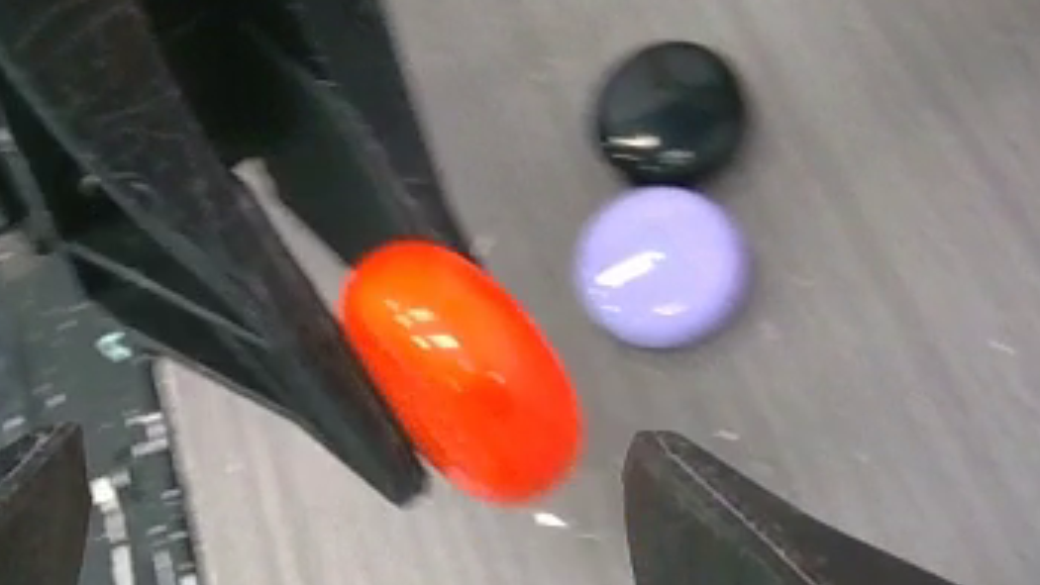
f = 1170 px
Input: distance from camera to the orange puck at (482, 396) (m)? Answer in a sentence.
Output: Relative to the camera, the orange puck at (482, 396) sits at a depth of 0.179 m.
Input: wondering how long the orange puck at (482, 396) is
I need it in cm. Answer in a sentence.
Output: Lengthwise, the orange puck at (482, 396) comes in at around 4.6 cm.
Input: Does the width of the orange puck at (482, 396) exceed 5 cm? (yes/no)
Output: No
